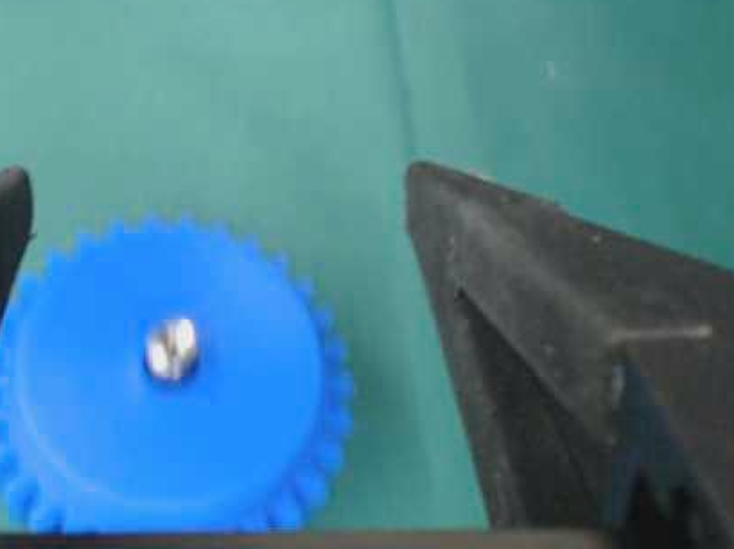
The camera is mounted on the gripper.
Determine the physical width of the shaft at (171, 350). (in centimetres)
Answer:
1.2 cm
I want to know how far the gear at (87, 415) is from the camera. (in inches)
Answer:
10.0 in
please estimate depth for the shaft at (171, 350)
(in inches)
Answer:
10.3 in
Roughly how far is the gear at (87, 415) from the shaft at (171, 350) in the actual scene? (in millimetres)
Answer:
23 mm
